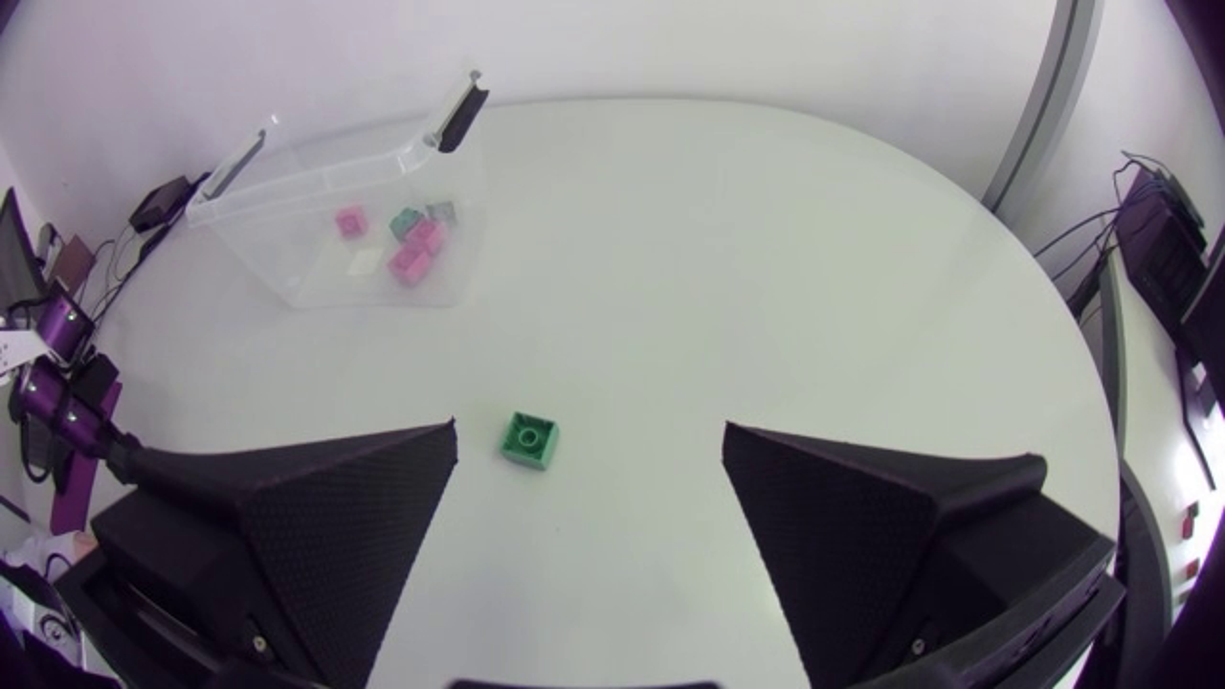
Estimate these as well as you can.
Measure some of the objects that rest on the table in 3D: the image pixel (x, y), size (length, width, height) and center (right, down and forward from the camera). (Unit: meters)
green plastic block: [529, 441], [0.037, 0.036, 0.022], [-0.057, 0.071, 0.300] m

